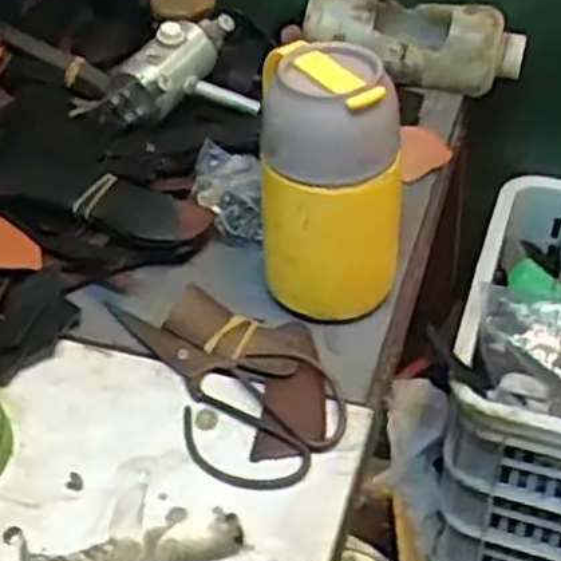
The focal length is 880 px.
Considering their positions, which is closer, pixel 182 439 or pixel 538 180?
pixel 182 439

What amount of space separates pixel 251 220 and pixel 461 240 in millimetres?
412

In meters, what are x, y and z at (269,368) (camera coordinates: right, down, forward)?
(-0.008, 0.061, 0.615)

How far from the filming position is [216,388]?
60.6 centimetres

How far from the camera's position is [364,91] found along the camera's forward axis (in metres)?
0.537

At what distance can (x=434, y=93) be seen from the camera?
892 mm

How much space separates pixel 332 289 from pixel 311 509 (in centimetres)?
16.1

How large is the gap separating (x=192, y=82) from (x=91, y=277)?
216 mm

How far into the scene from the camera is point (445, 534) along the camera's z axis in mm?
964

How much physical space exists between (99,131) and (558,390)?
0.471 m

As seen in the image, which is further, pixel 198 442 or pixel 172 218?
pixel 172 218

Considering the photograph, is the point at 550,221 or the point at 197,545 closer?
the point at 197,545

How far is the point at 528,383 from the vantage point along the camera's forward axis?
791 millimetres

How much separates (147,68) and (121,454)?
0.360 meters

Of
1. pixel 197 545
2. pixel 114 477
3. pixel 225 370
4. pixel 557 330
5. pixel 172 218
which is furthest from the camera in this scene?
pixel 557 330

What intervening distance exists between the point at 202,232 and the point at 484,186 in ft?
1.434

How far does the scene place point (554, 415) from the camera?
77.5 centimetres

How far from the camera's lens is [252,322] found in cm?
64.7

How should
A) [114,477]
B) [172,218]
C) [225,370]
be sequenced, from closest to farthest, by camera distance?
[114,477] → [225,370] → [172,218]

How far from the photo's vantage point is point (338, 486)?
557 mm

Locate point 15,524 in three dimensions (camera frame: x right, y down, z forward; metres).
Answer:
(-0.162, 0.149, 0.539)

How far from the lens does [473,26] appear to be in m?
0.874

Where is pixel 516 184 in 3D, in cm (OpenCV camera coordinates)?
(26.8, -11.0, 101.3)
